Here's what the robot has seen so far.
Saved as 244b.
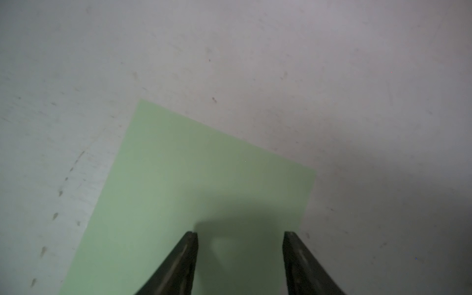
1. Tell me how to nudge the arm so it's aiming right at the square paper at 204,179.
Left by 21mm; up by 26mm
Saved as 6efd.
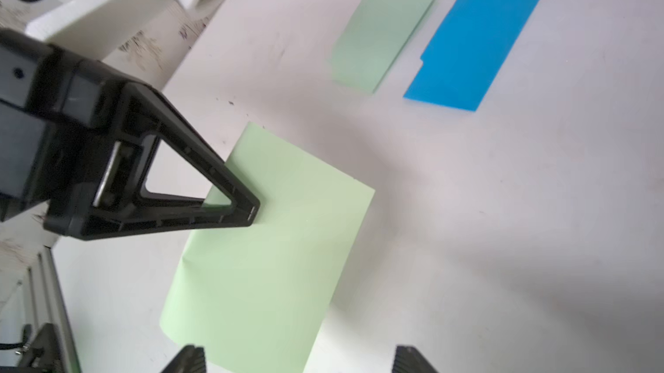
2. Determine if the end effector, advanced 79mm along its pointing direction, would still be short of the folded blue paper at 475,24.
Yes
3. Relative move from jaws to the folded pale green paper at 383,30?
Right by 89mm; up by 93mm; forward by 272mm
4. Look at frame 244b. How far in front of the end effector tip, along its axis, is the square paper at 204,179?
20mm
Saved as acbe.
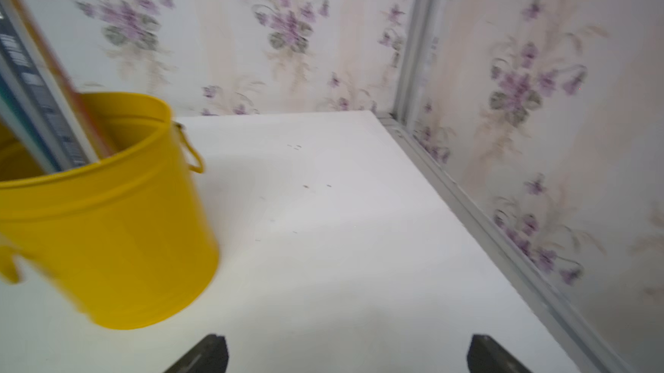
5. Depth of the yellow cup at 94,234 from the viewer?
141mm
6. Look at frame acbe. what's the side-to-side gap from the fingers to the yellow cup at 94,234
Left by 138mm
